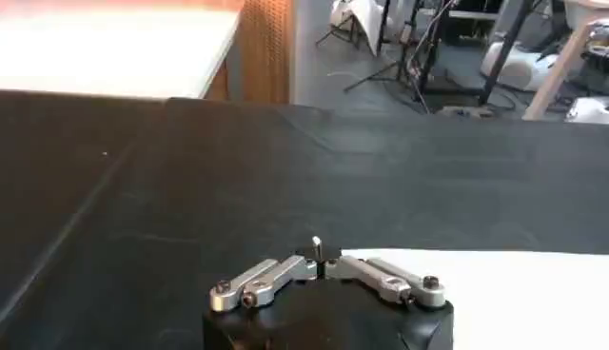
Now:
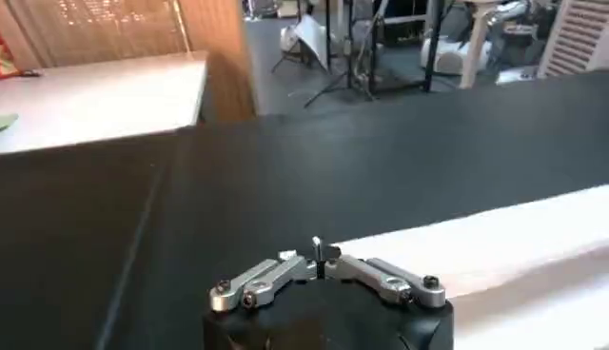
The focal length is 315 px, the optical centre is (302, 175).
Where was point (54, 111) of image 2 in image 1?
[25, 35]
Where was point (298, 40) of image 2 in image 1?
[351, 16]
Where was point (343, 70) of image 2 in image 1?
[394, 59]
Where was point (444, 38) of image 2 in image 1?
[516, 45]
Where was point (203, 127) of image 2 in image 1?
[206, 103]
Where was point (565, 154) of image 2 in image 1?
out of view
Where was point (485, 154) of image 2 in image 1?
out of view
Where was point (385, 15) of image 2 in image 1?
[457, 6]
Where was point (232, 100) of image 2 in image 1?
[264, 68]
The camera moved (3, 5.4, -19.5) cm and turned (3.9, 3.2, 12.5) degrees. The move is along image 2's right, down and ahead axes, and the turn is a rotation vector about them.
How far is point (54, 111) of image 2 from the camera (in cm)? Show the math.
Same point in image 1: (25, 35)
Lens distortion: small
Corrected for the turn = (25, 35) rotated by (-3.9, -3.2, -12.5) degrees = (-24, 119)
Parallax in x = -24 - 54 = -78 px
Pixels from centre = -24 - 302 = -326 px
Depth = (focal length * move right - pixels from centre * move ahead) / parallax = (315 * 3 - (-326) * (-19.5)) / (-78) = (945 - 6357) / (-78) = -5412 / (-78) = 69.4 cm
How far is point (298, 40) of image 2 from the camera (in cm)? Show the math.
Same point in image 1: (351, 16)
Lens distortion: small
Corrected for the turn = (351, 16) rotated by (-3.9, -3.2, -12.5) degrees = (300, 38)
Parallax in x = 300 - 298 = 2 px, too small to triangulate
Depth: about 356.1 cm
